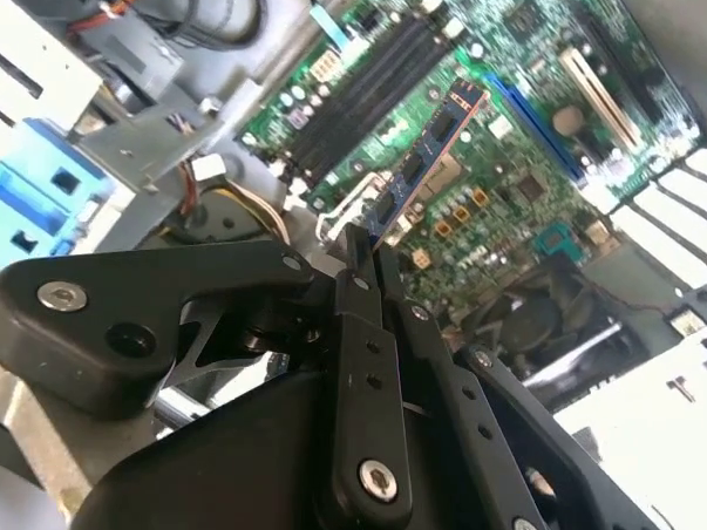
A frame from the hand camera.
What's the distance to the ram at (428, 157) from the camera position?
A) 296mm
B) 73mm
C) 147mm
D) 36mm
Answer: C
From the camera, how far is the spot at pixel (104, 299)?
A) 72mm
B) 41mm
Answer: A
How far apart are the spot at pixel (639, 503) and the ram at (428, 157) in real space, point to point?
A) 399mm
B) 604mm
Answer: B
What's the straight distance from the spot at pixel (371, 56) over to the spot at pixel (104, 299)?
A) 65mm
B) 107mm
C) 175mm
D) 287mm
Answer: D
